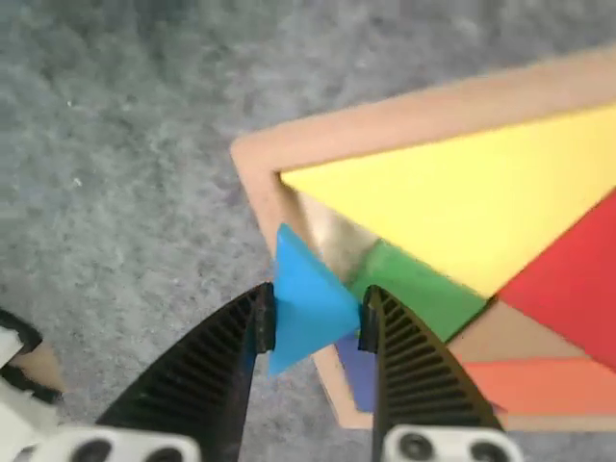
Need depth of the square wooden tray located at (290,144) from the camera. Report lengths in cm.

11.9 cm

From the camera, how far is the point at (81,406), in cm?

22.6 cm

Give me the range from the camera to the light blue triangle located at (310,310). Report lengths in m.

0.128 m

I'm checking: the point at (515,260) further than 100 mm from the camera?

yep

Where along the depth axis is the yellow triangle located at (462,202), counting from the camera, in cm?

11.6 cm

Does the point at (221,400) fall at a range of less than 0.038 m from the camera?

nope

